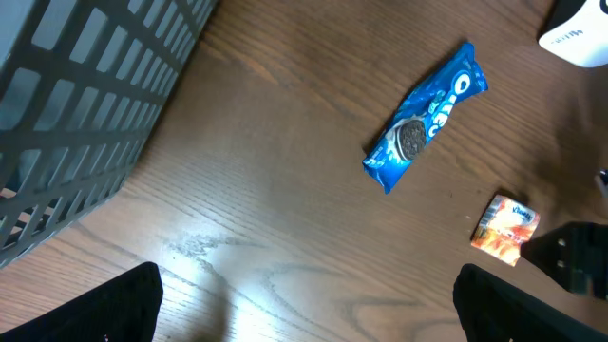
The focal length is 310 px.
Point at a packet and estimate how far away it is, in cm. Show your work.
Position in the image: (457, 82)
Edge pixels: (370, 174), (476, 62)
Size in pixels = sqrt((476 - 370)**2 + (174 - 62)**2) = 154 px
Physical size ~ 17.7 cm
Distance from the camera = focal length * physical size / size in pixels = 310 * 17.7 / 154 = 35.6 cm
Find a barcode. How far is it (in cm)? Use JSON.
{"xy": [495, 204], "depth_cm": 38.6}
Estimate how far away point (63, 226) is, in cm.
22.5
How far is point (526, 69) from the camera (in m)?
0.392
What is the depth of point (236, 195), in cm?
36.3
